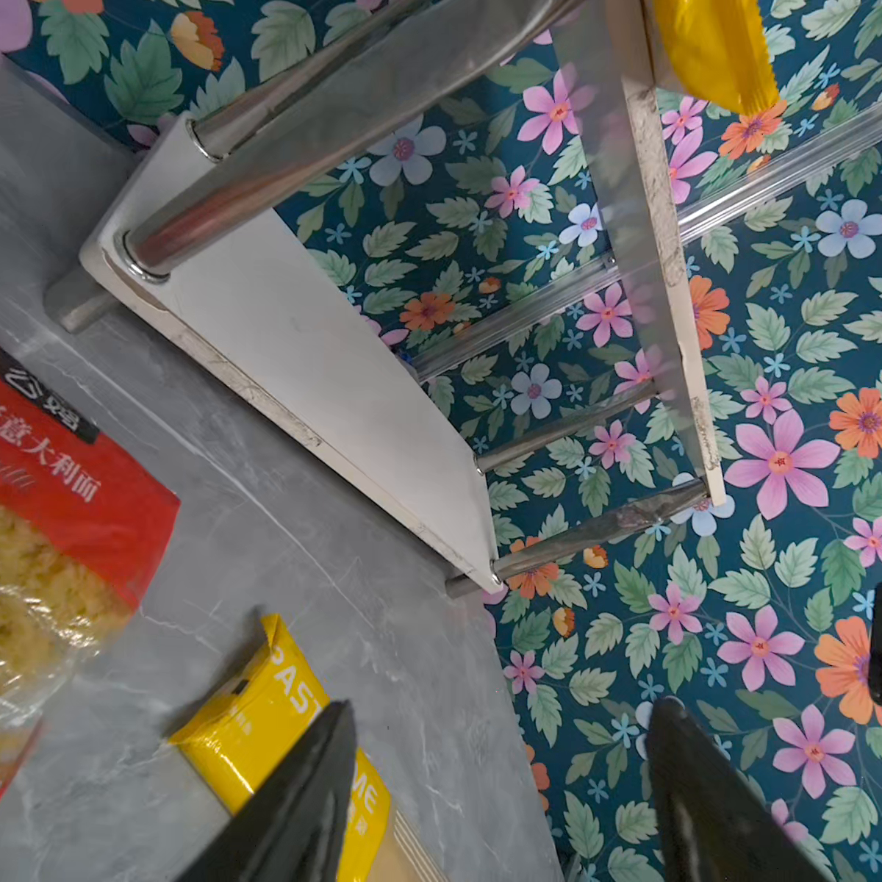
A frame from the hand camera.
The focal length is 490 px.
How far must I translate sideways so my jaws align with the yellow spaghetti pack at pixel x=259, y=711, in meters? left 0.144 m
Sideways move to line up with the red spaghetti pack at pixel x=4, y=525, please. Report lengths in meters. left 0.191 m
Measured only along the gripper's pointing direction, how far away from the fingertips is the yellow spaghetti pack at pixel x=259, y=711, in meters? 0.134 m
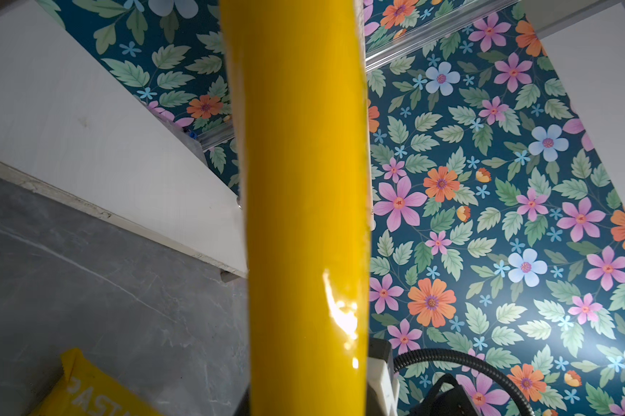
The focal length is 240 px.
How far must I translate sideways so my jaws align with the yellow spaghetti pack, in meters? left 0.199 m
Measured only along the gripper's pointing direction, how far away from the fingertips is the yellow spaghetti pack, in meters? 0.065 m
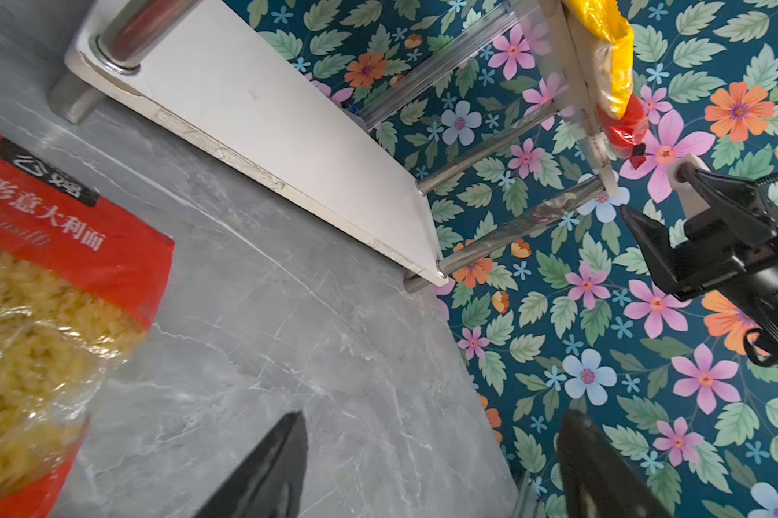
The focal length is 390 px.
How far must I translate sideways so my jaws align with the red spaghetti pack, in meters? left 0.200 m
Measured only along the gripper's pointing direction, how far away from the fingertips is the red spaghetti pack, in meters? 0.103 m
